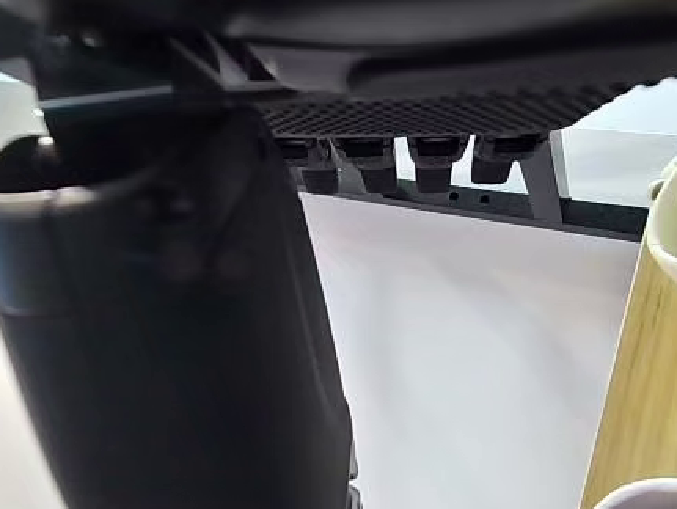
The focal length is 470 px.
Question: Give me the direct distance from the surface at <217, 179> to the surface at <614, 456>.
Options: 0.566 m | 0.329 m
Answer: 0.329 m

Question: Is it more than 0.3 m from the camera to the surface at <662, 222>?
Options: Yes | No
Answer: No

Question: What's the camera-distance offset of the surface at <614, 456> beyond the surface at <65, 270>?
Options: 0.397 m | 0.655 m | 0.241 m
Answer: 0.241 m

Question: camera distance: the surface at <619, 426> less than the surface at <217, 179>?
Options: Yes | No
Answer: No

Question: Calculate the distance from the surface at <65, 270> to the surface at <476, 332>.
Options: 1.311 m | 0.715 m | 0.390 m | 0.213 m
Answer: 0.390 m

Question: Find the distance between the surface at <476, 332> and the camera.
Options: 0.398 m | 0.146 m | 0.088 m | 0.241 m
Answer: 0.398 m

